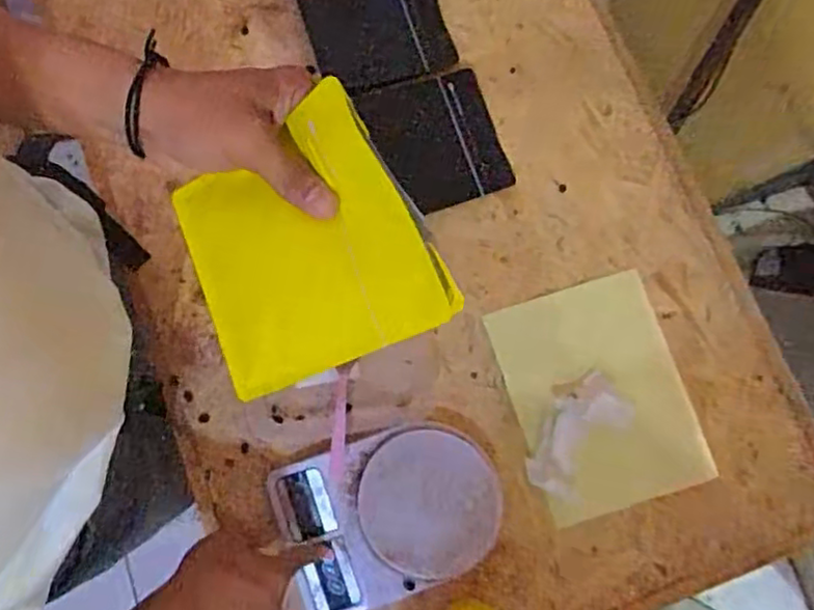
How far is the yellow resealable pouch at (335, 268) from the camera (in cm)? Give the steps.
Edges: (313, 84), (437, 330)
Actual size ≈ 14.8 cm
Size in pixels = √((437 − 313)² + (330 − 84)²) = 275 px
Focal length ≈ 680 px
Distance = focal length × actual size ÷ size in pixels = 680 × 14.8 ÷ 275 = 36.6 cm
